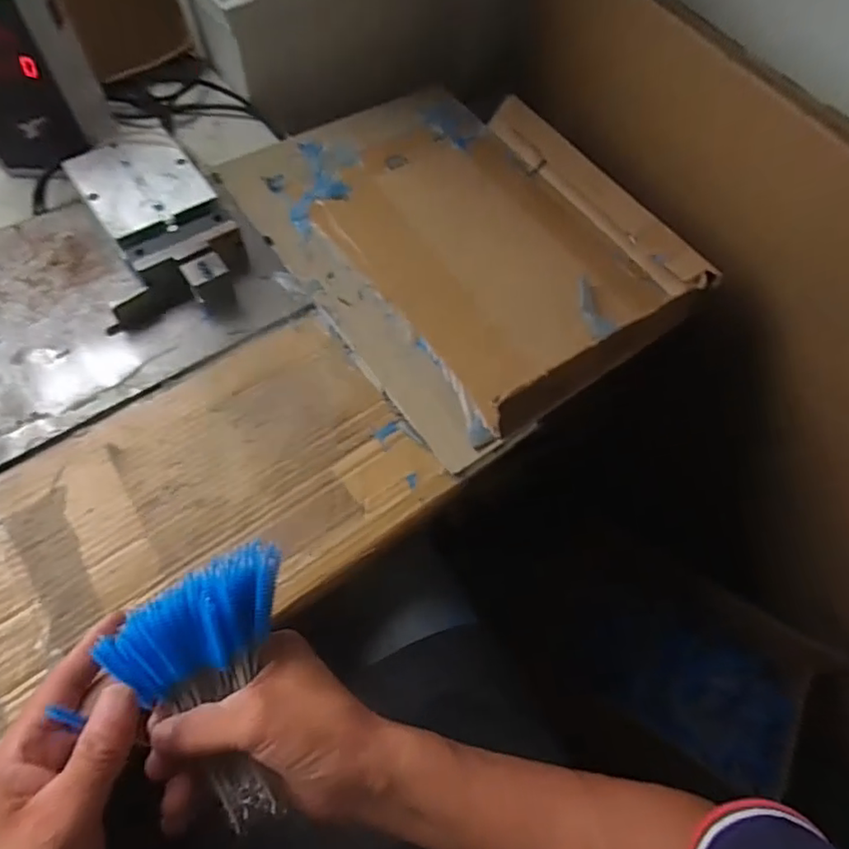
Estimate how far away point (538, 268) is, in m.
0.551
